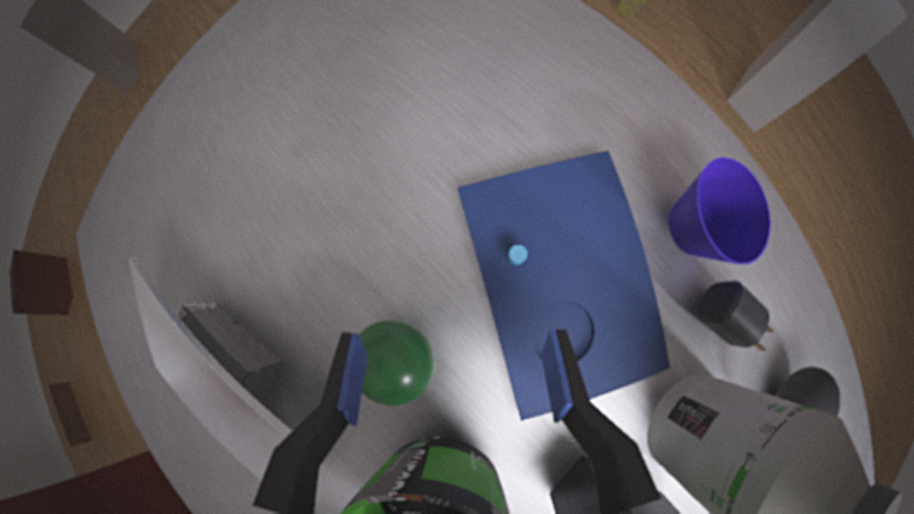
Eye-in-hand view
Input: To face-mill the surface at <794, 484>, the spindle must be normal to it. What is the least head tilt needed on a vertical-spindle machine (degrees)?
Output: 56°
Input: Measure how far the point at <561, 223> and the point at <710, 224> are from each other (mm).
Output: 104 mm
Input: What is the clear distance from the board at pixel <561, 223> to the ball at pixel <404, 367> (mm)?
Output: 33 mm
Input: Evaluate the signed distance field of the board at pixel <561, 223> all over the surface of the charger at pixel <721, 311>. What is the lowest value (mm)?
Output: 27 mm
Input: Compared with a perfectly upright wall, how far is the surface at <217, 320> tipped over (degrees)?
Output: 0°
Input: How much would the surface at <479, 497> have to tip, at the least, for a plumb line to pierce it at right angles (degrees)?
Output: 87°
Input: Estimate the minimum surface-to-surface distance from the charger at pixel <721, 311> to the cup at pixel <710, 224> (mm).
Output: 12 mm
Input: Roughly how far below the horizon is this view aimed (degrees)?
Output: 82°
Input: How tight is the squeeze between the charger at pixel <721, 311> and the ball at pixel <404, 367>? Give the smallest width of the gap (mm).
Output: 152 mm
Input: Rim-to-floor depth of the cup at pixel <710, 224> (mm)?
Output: 42 mm
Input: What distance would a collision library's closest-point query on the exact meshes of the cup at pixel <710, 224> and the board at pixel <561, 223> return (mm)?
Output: 24 mm
